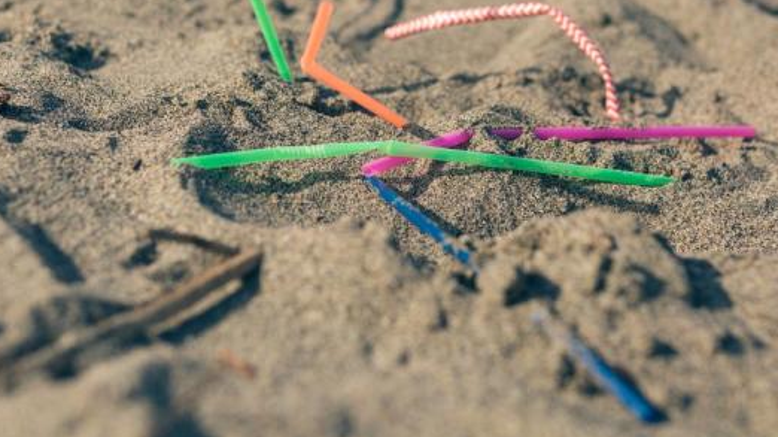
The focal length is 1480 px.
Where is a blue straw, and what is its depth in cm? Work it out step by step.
Position in the image: (538, 316)
Edge pixels: (367, 176), (661, 421)
Apparent size = √((661 - 367)² + (421 - 176)²) = 383 px
True size ≈ 12.4 cm
Depth = focal length × true size / apparent size = 1480 × 12.4 / 383 = 47.9 cm
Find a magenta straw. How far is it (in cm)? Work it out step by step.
Position in the image: (646, 131)
Edge pixels: (492, 131), (754, 131)
Apparent size = 754 - 492 = 262 px
True size ≈ 11.3 cm
Depth = focal length × true size / apparent size = 1480 × 11.3 / 262 = 63.8 cm
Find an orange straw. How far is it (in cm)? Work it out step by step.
Position in the image: (336, 79)
Edge pixels: (310, 32), (397, 127)
Apparent size = √((397 - 310)² + (127 - 32)²) = 129 px
True size ≈ 5.5 cm
Depth = focal length × true size / apparent size = 1480 × 5.5 / 129 = 63.1 cm
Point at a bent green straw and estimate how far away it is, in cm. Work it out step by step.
Position in the image: (425, 154)
Edge pixels: (178, 158), (668, 178)
Apparent size = √((668 - 178)² + (178 - 158)²) = 490 px
True size ≈ 19.2 cm
Depth = focal length × true size / apparent size = 1480 × 19.2 / 490 = 58.0 cm
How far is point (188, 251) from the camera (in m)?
0.517
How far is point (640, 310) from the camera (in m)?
0.504
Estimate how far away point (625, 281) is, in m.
0.511
